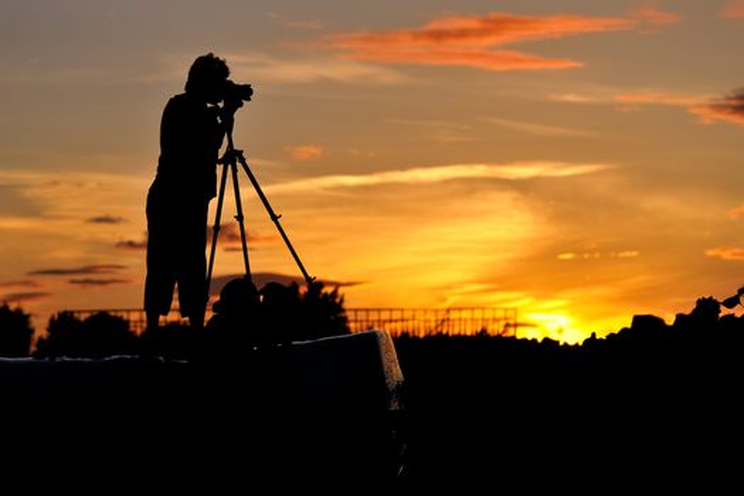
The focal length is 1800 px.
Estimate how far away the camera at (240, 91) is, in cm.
1768.8
